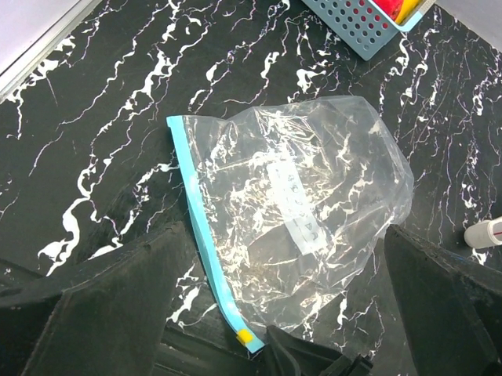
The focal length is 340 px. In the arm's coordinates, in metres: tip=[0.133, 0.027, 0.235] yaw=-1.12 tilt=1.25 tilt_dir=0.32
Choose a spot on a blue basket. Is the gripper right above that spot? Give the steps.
Blue basket: at (355, 17)
Going straight down, the gripper lands at: (202, 277)
Gap right in the picture ~ 0.174 m
Gap up in the picture ~ 0.361 m
Picture right, in the arm's axes = (cos(yaw), sin(yaw)) = (cos(-1.12), sin(-1.12)) = (0.436, -0.900)
Picture up, in the arm's axes = (-sin(yaw), cos(yaw)) = (0.900, 0.436)
Move = gap right * picture right + gap up * picture up = 0.174 * (0.436, -0.900) + 0.361 * (0.900, 0.436) = (0.401, 0.001) m
New position = tip + move = (0.133, 0.027) + (0.401, 0.001) = (0.534, 0.028) m
Length of the move = sqrt(0.401**2 + 0.001**2) = 0.401 m
Lined up (within 0.02 m)? 0.401 >= 0.02, so no
